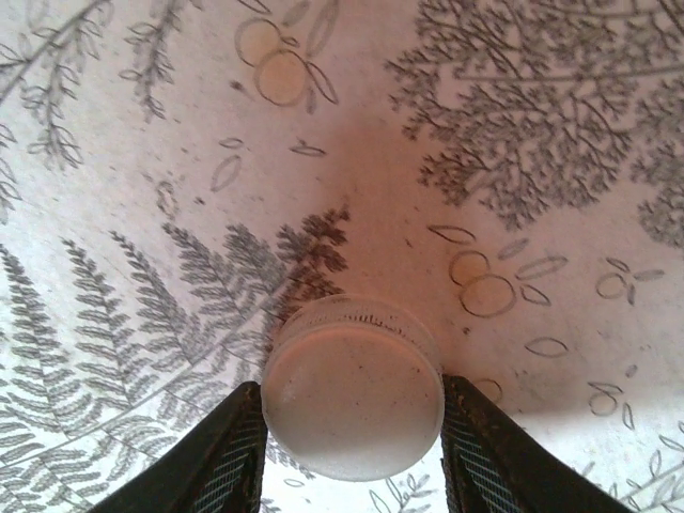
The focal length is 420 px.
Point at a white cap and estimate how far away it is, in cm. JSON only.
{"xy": [353, 390], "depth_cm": 8.5}
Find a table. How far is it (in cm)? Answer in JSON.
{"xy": [513, 128], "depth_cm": 7.7}
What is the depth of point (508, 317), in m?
0.089
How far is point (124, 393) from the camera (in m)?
0.106
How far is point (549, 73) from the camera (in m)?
0.073
